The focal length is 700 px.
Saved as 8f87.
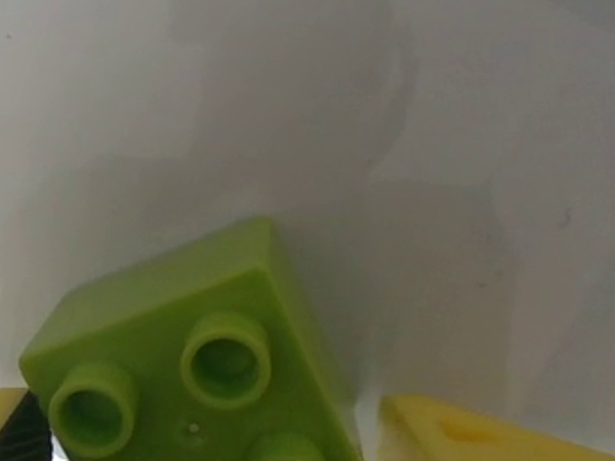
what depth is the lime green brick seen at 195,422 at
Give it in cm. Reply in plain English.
Depth: 8 cm.
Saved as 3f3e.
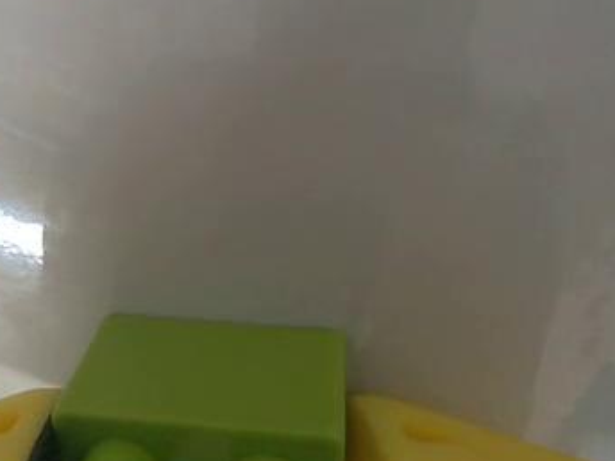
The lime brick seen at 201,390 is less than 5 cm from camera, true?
nope
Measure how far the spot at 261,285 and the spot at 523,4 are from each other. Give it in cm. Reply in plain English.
That's roughly 4 cm.
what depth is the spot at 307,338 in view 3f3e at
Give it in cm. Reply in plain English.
I'd estimate 9 cm.
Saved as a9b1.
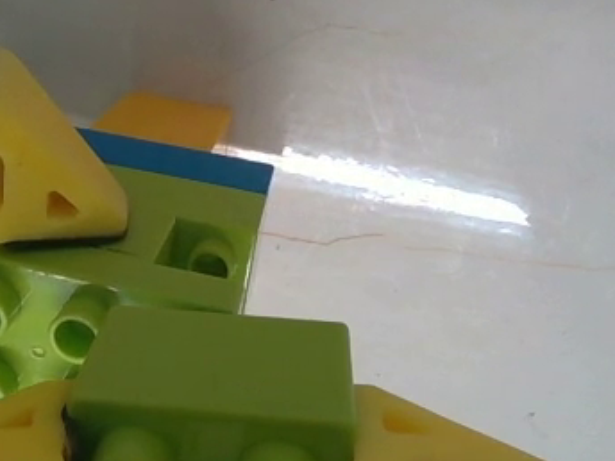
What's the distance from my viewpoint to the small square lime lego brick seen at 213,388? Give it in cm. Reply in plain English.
About 8 cm.
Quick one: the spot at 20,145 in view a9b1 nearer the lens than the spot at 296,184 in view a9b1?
yep
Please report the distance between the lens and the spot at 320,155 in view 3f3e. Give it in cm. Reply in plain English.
Roughly 8 cm from the viewpoint.
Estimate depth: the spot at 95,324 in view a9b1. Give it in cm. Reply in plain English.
The depth is 11 cm.
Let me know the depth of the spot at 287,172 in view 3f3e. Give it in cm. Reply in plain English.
I'd say 8 cm.
